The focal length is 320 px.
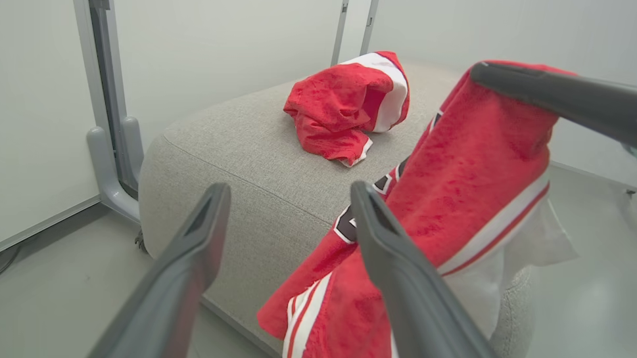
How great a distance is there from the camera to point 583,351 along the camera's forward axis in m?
0.639

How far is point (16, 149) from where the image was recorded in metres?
0.515

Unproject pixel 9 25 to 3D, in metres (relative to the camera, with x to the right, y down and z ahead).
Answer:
(-0.480, -0.238, 0.441)

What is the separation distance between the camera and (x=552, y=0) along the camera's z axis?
0.998 m

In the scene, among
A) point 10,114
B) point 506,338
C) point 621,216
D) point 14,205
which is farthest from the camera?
point 621,216

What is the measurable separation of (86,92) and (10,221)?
0.924 feet

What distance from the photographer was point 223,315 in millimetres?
518

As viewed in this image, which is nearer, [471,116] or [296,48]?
[471,116]

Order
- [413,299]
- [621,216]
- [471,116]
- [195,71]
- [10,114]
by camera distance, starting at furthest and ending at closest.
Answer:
[621,216] → [195,71] → [10,114] → [471,116] → [413,299]

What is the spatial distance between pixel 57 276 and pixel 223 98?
60.6 centimetres

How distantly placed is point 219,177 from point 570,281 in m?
0.890

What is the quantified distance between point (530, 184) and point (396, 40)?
4.265ft

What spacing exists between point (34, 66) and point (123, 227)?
389 millimetres

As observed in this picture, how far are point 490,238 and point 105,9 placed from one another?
2.365ft

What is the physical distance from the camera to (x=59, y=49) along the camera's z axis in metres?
0.519

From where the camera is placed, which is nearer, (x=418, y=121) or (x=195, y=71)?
(x=418, y=121)

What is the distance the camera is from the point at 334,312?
176 mm

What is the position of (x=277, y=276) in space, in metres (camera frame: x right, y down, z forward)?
(-0.048, 0.114, 0.373)

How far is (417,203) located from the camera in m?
0.177

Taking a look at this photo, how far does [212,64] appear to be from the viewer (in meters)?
0.852

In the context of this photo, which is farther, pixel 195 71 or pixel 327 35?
pixel 327 35

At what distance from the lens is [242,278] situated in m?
0.409

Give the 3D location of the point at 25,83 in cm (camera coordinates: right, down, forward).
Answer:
(-49.5, -16.1, 49.2)
